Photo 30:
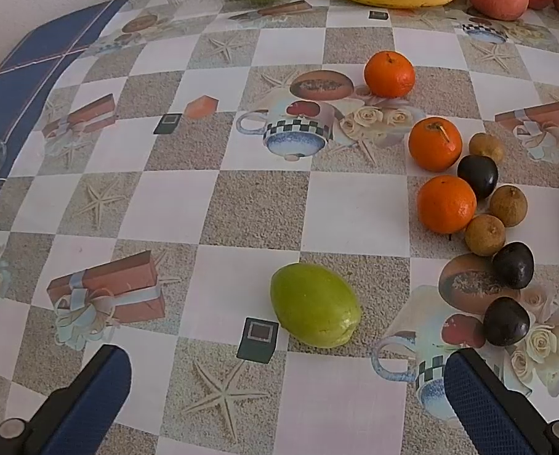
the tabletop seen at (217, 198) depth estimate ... 26cm
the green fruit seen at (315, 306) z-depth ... 18cm
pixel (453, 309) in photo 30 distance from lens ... 19cm
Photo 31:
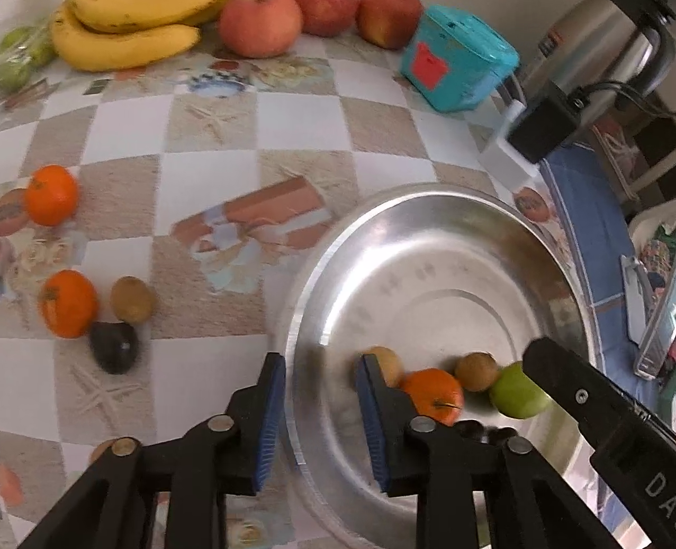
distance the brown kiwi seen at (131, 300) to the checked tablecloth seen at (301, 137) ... 15cm
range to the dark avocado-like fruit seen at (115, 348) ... 13cm
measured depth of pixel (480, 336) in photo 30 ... 18cm
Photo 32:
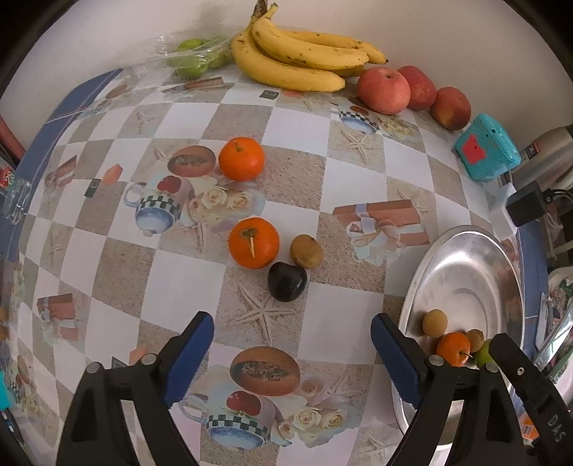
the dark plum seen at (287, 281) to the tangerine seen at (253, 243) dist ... 3cm
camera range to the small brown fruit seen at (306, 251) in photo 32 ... 15cm
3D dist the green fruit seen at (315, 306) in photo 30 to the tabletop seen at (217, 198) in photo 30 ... 12cm
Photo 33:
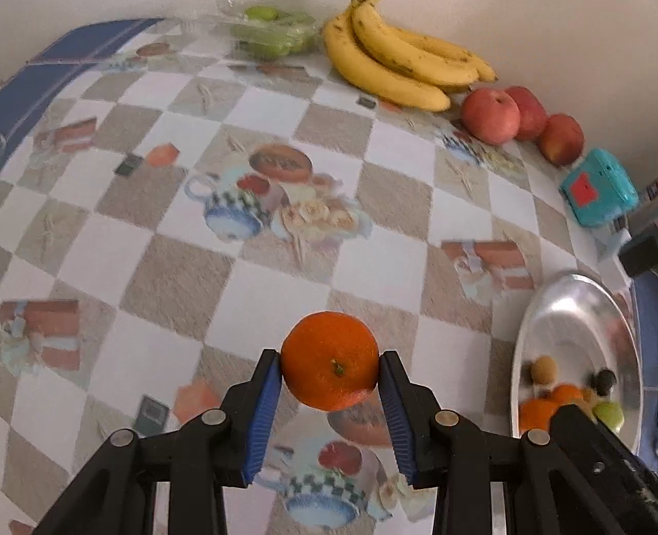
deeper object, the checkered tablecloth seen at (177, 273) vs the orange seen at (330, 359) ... the checkered tablecloth
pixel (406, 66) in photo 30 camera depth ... 26cm
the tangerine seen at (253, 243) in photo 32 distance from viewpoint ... 14cm
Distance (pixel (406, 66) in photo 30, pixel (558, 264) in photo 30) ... 18cm
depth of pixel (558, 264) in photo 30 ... 19cm
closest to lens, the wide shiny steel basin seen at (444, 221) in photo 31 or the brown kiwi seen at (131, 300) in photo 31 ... the brown kiwi
